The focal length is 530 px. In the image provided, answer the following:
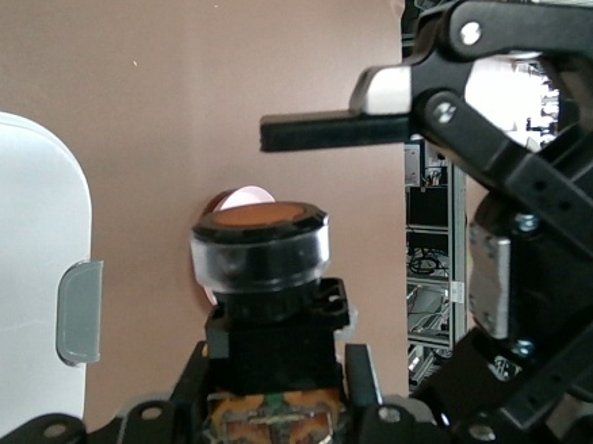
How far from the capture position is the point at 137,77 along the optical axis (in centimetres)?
55.9

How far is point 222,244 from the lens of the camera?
0.129 metres

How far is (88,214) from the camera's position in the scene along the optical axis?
33.9 centimetres

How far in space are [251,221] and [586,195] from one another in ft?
0.284

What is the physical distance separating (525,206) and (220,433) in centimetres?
9.5

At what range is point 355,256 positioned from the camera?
106.8 cm

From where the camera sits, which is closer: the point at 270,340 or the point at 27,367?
the point at 270,340

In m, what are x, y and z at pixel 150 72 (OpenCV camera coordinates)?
(-0.160, -0.165, 0.574)

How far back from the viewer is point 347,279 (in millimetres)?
1033

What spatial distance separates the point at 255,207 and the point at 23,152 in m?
0.208

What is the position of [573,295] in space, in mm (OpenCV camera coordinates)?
(73, 19, 136)

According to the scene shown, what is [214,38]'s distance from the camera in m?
0.661

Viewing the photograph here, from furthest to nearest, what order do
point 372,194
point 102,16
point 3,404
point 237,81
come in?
1. point 372,194
2. point 237,81
3. point 102,16
4. point 3,404

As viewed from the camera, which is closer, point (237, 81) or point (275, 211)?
point (275, 211)

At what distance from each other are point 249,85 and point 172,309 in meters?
0.322

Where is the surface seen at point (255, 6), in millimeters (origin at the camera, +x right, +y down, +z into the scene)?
(-59, -307, 731)

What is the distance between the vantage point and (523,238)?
134 mm

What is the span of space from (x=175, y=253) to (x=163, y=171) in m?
0.099

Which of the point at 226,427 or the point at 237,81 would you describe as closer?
the point at 226,427

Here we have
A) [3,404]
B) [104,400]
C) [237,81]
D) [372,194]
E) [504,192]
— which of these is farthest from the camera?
[372,194]

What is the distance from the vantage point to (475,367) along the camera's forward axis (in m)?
0.153

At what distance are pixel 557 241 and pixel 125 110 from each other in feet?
1.632

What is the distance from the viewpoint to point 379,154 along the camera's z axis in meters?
1.155
